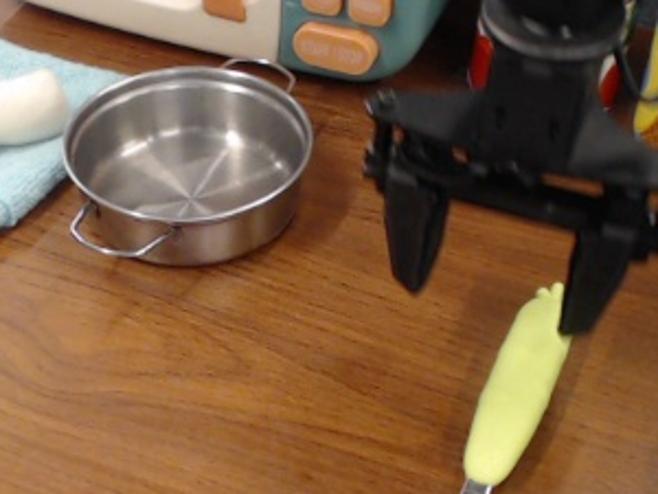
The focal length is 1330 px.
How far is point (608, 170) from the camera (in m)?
0.40
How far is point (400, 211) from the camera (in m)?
0.43
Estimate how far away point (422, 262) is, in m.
0.45
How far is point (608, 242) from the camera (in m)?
0.41
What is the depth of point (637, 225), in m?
0.40
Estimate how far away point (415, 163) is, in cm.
42.2
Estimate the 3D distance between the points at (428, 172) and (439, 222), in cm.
3.6
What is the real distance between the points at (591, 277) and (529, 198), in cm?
3.1
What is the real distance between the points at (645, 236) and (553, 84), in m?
0.06
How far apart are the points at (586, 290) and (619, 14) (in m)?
0.09
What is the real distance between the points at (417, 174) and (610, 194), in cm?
6.1
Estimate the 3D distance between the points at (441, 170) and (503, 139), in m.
0.03
